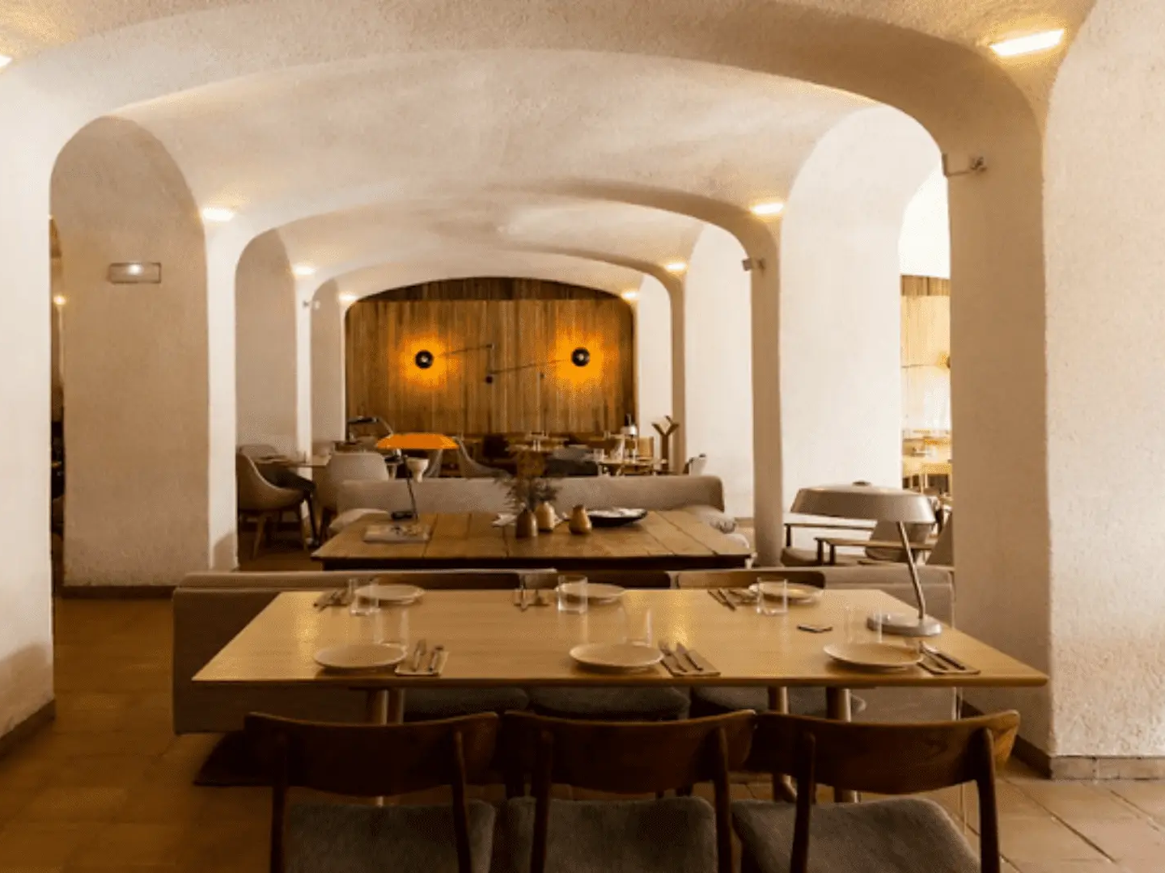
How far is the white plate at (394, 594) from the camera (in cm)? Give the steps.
Edge pixels: (356, 593), (424, 593)
Actual span ≈ 21.6 cm
Span in pixels = 424 − 356 = 68 px
Focal length ≈ 1030 px
Depth = focal length × actual span / span in pixels = 1030 × 21.6 / 68 = 327.2 cm
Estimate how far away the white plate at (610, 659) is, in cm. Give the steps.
Edge pixels: (570, 657), (663, 655)
Actual span ≈ 22.8 cm
Span in pixels = √((663 − 570)² + (657 − 655)²) = 93 px
Depth = focal length × actual span / span in pixels = 1030 × 22.8 / 93 = 252.5 cm
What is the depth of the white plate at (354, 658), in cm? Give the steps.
Edge pixels: (313, 658), (406, 655)
Actual span ≈ 22.7 cm
Span in pixels = √((406 − 313)² + (658 − 655)²) = 93 px
Depth = focal length × actual span / span in pixels = 1030 × 22.7 / 93 = 251.4 cm
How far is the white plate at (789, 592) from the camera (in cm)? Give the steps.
Edge pixels: (748, 588), (821, 594)
Actual span ≈ 23.4 cm
Span in pixels = √((821 − 748)² + (594 − 588)²) = 73 px
Depth = focal length × actual span / span in pixels = 1030 × 23.4 / 73 = 330.2 cm
